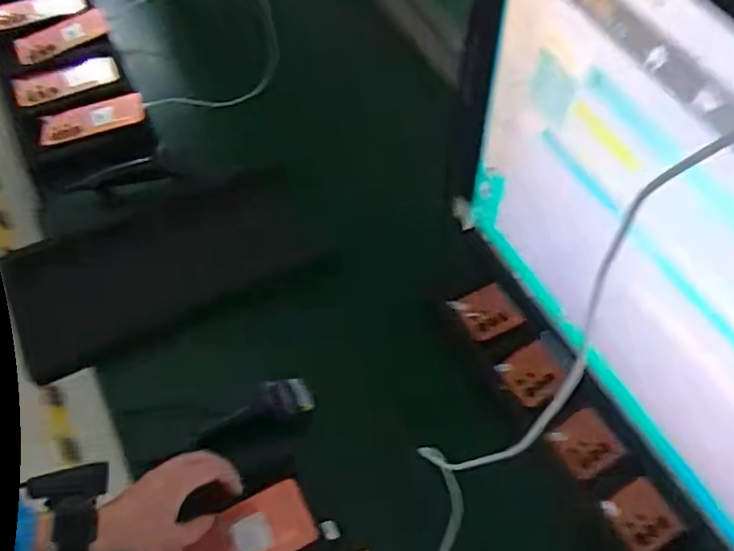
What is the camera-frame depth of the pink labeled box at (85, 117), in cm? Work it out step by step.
Edge pixels: (40, 134), (143, 105)
True size across the line of sight ≈ 18.5 cm
Size in the image = √((143 - 40)² + (134 - 105)²) = 107 px
Focal length ≈ 610 px
Depth = focal length · true size / size in the image = 610 · 18.5 / 107 = 105.5 cm
